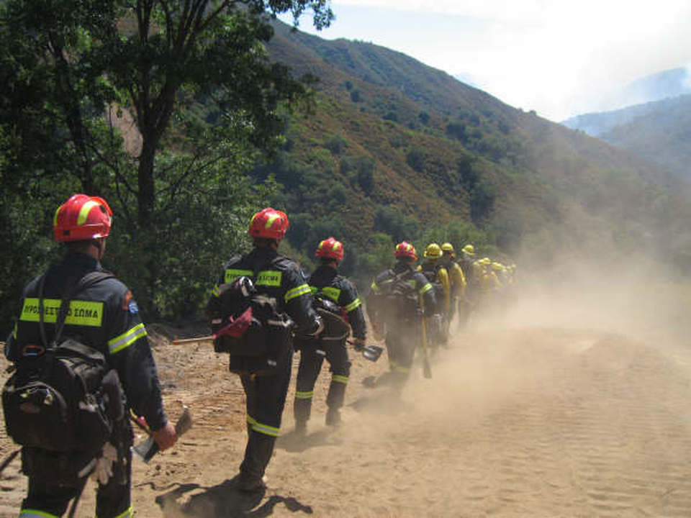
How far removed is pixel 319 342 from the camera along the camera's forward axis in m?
6.70

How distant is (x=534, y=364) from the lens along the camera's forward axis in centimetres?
1032

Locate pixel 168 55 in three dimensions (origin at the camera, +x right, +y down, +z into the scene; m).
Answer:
(-4.07, -4.70, 12.80)

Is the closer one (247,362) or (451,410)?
(247,362)

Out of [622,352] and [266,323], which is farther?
[622,352]

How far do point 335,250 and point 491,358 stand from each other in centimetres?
561

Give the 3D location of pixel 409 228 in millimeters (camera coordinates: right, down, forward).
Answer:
(6451, -3098, 56250)

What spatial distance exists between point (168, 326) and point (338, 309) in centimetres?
897

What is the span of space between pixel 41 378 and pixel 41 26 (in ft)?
40.1

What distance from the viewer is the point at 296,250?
1896 inches

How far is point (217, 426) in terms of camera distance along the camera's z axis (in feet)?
21.7

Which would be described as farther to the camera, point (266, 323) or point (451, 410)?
point (451, 410)

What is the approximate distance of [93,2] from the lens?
1216 cm

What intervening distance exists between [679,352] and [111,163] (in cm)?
1563

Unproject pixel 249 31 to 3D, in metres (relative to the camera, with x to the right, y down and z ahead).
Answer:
(-2.47, -5.86, 14.28)

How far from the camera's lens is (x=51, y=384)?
2.72 metres

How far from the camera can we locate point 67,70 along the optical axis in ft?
42.0

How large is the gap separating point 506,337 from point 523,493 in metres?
8.46

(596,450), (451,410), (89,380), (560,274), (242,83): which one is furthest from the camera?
(560,274)

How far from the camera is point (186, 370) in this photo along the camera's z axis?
9492 millimetres

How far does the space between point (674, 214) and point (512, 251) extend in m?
26.4

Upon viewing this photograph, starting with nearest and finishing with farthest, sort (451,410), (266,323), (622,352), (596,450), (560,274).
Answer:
1. (266,323)
2. (596,450)
3. (451,410)
4. (622,352)
5. (560,274)

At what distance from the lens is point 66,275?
305 centimetres
